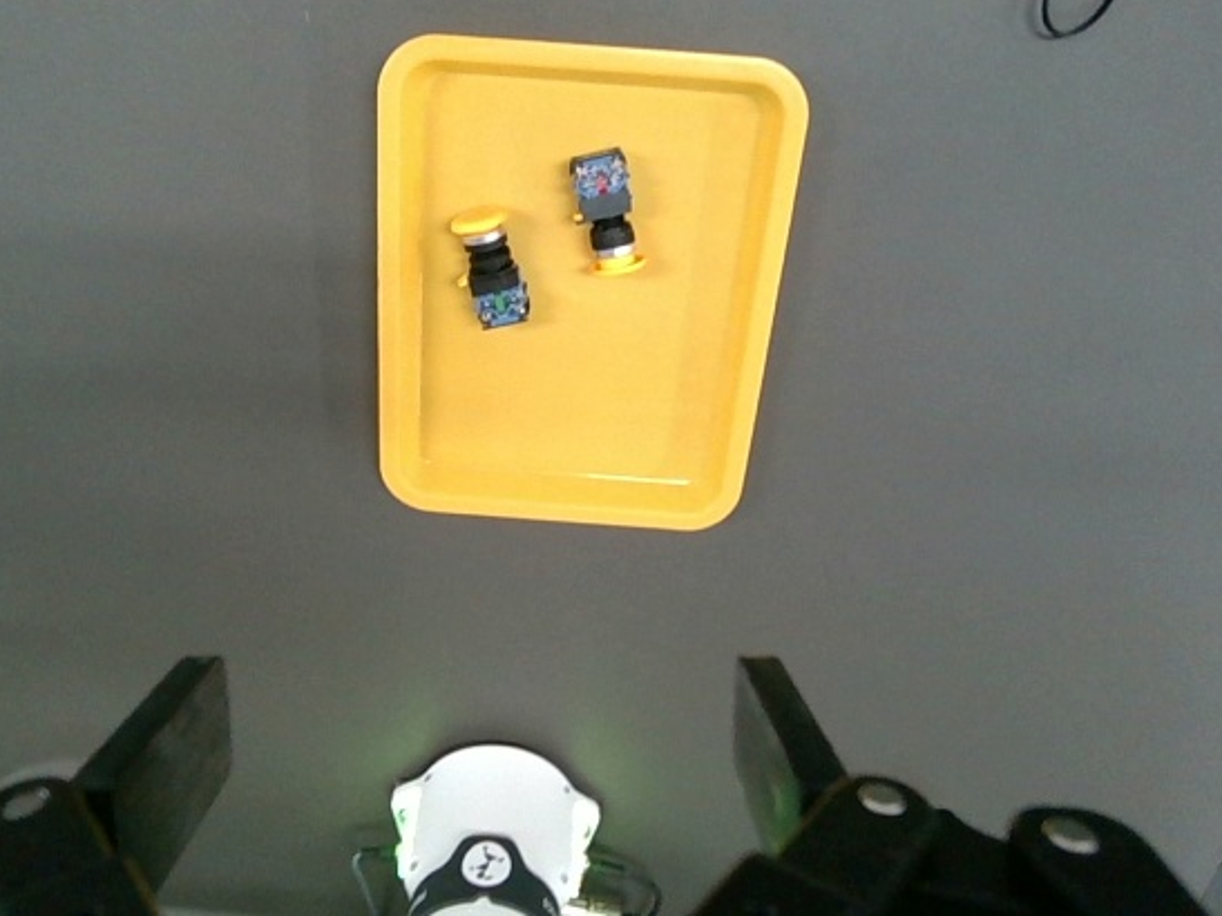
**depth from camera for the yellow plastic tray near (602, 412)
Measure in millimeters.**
640 millimeters

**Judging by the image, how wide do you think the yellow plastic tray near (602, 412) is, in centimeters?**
26 centimeters

